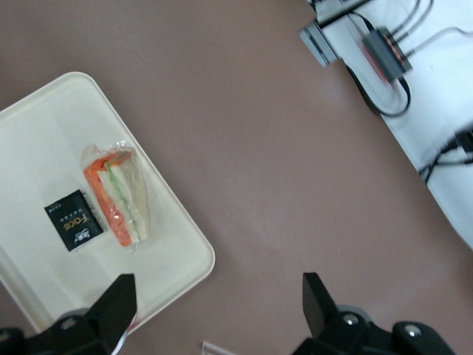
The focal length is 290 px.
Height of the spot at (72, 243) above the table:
29 millimeters
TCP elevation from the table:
300 millimeters
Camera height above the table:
458 millimeters
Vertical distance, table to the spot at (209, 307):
0 millimeters
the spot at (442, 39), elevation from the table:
17 millimeters
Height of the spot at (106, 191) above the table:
93 millimeters
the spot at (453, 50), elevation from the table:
17 millimeters
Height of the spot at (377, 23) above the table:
17 millimeters
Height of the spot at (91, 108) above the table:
0 millimeters
